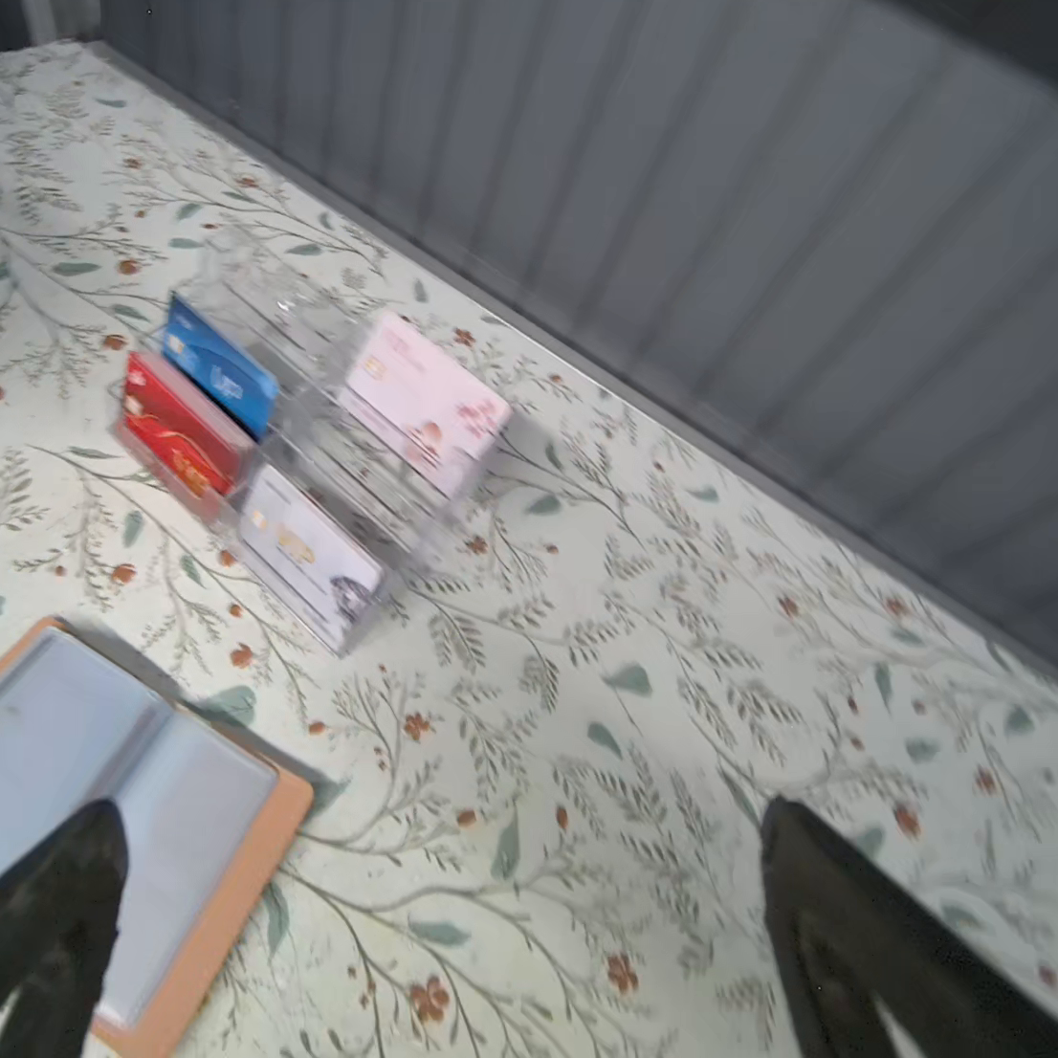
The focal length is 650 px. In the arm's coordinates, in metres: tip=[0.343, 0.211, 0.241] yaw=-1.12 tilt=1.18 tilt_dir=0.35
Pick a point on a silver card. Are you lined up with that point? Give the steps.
Silver card: pixel (304, 547)
Spot straight below the gripper: (304, 976)
Gap right in the picture ≈ -0.025 m
Gap up in the picture ≈ 0.168 m
Picture right, in the arm's axes = (cos(yaw), sin(yaw)) = (cos(-1.12), sin(-1.12)) = (0.436, -0.900)
Picture up, in the arm's axes = (-sin(yaw), cos(yaw)) = (0.900, 0.436)
Move = gap right * picture right + gap up * picture up = -0.025 * (0.436, -0.900) + 0.168 * (0.900, 0.436) = (0.140, 0.096) m
Goal = tip + move = (0.343, 0.211) + (0.140, 0.096) = (0.483, 0.307) m
Distance to move = sqrt(0.140^2 + 0.096^2) = 0.170 m
Lined up (within 0.02 m)? 0.170 >= 0.02, so no
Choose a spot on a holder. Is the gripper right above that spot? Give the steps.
Holder: pixel (40, 764)
Spot straight below the gripper: (304, 976)
Gap right in the picture ≈ -0.119 m
Gap up in the picture ≈ 0.064 m
Picture right, in the arm's axes = (cos(yaw), sin(yaw)) = (cos(-1.12), sin(-1.12)) = (0.436, -0.900)
Picture up, in the arm's axes = (-sin(yaw), cos(yaw)) = (0.900, 0.436)
Move = gap right * picture right + gap up * picture up = -0.119 * (0.436, -0.900) + 0.064 * (0.900, 0.436) = (0.006, 0.135) m
Goal = tip + move = (0.343, 0.211) + (0.006, 0.135) = (0.349, 0.346) m
Distance to move = sqrt(0.006^2 + 0.135^2) = 0.135 m
Lined up (within 0.02 m)? 0.135 >= 0.02, so no
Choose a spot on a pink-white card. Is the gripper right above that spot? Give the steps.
Pink-white card: pixel (427, 403)
Spot straight below the gripper: (304, 976)
Gap right in the picture ≈ 0.025 m
Gap up in the picture ≈ 0.220 m
Picture right, in the arm's axes = (cos(yaw), sin(yaw)) = (cos(-1.12), sin(-1.12)) = (0.436, -0.900)
Picture up, in the arm's axes = (-sin(yaw), cos(yaw)) = (0.900, 0.436)
Move = gap right * picture right + gap up * picture up = 0.025 * (0.436, -0.900) + 0.220 * (0.900, 0.436) = (0.209, 0.073) m
Goal = tip + move = (0.343, 0.211) + (0.209, 0.073) = (0.552, 0.284) m
Distance to move = sqrt(0.209^2 + 0.073^2) = 0.221 m
Lined up (within 0.02 m)? 0.221 >= 0.02, so no
